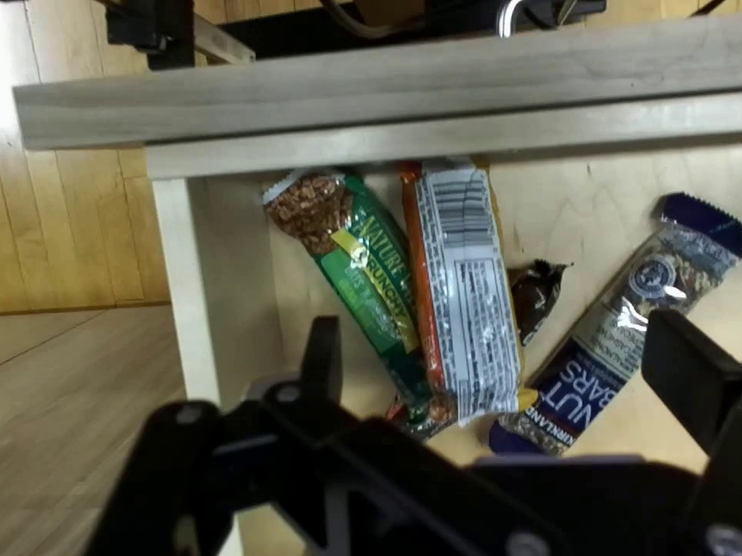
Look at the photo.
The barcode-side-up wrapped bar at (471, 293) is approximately 3.9 centimeters in width.
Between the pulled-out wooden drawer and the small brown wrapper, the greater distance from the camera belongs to the small brown wrapper.
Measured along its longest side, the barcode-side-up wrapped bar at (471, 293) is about 10.7 centimeters.
